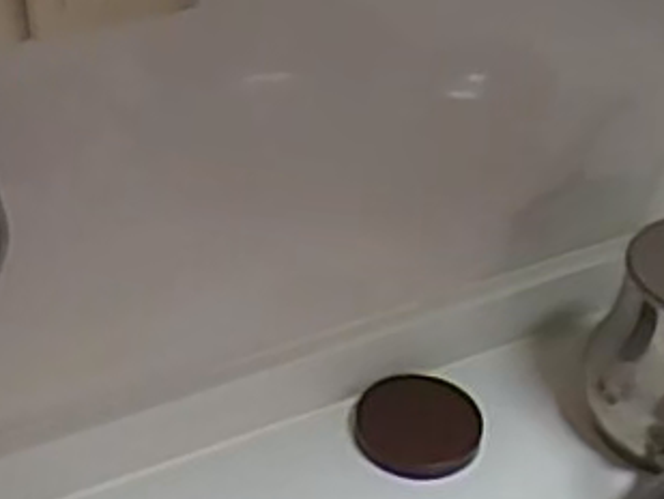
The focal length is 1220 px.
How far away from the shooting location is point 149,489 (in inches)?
29.41

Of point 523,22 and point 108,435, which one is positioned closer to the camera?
point 108,435

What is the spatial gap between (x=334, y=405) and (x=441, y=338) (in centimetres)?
8.5

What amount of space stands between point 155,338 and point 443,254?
0.677 ft

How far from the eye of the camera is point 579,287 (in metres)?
0.867

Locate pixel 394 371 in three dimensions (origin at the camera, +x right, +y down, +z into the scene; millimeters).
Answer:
(42, 82, 816)

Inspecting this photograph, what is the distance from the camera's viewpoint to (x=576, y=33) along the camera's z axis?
0.910m

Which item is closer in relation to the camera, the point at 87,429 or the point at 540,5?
the point at 87,429

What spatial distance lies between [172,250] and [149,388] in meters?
0.103

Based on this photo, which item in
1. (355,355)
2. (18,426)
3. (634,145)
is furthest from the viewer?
(634,145)

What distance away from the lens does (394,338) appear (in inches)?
32.11

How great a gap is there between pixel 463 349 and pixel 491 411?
1.79 inches

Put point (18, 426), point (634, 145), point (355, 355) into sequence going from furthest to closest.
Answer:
1. point (634, 145)
2. point (355, 355)
3. point (18, 426)

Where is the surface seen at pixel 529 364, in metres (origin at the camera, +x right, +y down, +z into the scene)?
(0.139, 0.081, 0.859)

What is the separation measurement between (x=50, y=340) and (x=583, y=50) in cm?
44.2

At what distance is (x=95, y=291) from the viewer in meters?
0.785

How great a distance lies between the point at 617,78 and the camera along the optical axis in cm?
90.5

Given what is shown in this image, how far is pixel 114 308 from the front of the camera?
0.788 m

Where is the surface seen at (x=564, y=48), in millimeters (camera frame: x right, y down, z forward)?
(171, -148, 913)

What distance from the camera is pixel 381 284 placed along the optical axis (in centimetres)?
83.4

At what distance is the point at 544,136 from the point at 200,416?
32.9cm

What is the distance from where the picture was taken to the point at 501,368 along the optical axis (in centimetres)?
85.1

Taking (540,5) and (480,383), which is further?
(540,5)
